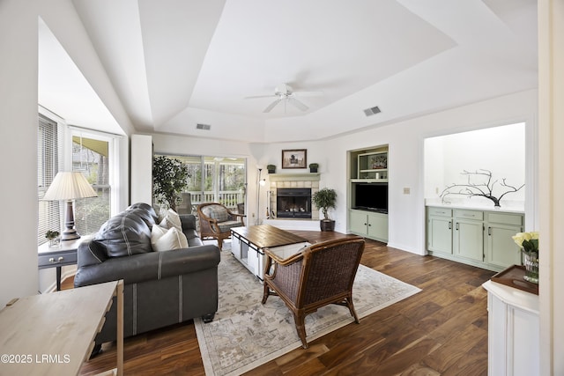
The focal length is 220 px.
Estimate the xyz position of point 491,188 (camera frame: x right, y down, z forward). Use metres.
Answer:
(3.63, 0.02, 3.81)

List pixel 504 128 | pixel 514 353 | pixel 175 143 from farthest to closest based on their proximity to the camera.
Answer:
pixel 175 143, pixel 504 128, pixel 514 353

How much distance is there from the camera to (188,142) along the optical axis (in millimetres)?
5578

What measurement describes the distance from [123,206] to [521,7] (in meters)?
5.34

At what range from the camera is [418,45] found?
2658mm

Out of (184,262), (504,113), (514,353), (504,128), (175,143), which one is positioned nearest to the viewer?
(514,353)

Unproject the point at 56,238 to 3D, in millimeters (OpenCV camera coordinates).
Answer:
(-2332, 520, 2273)

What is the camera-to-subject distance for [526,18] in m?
1.71

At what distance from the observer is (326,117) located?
514 centimetres

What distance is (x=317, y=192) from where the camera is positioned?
19.6 ft

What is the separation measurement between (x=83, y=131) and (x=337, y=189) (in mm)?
5215

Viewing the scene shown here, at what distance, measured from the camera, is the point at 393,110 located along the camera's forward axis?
13.1 ft

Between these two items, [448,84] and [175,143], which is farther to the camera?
[175,143]

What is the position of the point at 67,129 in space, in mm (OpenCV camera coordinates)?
(-2870, -790, 2936)

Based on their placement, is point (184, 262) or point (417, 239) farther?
point (417, 239)

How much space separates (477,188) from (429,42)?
282 centimetres

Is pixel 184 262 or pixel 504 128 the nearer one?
pixel 184 262

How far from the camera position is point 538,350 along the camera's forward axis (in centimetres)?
99

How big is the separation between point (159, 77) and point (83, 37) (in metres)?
0.81

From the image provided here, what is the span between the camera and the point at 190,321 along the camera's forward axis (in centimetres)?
210

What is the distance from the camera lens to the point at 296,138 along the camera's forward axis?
19.9ft

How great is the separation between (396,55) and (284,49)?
1.46 metres

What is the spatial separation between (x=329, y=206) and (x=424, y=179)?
94.4 inches
